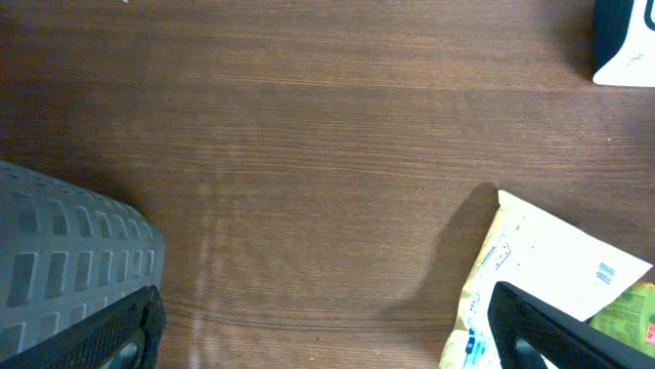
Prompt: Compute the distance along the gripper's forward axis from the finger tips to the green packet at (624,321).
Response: 13.5 cm

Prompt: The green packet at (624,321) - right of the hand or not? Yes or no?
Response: yes

